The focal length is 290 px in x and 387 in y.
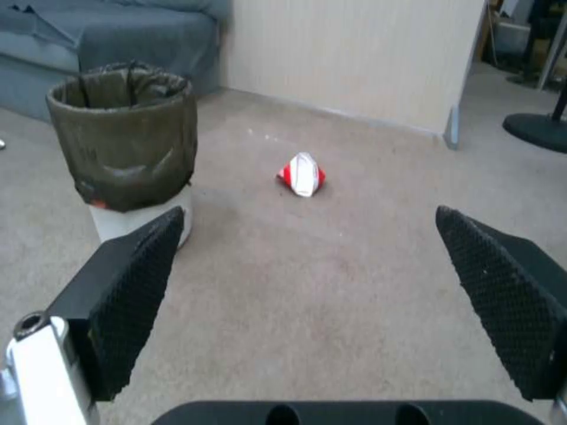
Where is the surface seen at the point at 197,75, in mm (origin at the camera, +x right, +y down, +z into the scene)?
(-423, -505, 1401)

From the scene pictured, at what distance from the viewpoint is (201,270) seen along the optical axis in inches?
22.89

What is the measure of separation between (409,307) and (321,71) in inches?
44.71

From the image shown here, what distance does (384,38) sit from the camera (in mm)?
1313

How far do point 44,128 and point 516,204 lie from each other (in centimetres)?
163.4

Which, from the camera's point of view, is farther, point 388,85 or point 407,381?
point 388,85

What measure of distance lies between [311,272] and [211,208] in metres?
0.316

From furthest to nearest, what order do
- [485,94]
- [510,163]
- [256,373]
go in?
[485,94], [510,163], [256,373]

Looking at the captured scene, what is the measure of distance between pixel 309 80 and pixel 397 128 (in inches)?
18.81

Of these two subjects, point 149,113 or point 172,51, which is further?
point 172,51

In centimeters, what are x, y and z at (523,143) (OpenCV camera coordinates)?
(114.9, -25.7, 138.6)

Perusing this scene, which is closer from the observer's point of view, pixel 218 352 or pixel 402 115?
pixel 218 352

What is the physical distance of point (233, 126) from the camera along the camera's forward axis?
1.228 metres

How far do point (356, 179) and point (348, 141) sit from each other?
270 mm

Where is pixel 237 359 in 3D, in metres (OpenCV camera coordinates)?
(-0.072, 0.167, 0.442)

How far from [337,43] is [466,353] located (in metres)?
1.202

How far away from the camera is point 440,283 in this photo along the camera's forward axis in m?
0.606

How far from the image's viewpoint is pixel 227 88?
1.639 m

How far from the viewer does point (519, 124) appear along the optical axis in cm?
149.0

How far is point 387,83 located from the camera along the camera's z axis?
54.37 inches

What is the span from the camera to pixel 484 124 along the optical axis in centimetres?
156.9

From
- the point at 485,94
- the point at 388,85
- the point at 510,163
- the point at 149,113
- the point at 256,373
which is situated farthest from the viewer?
the point at 485,94

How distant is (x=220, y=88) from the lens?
164.5cm
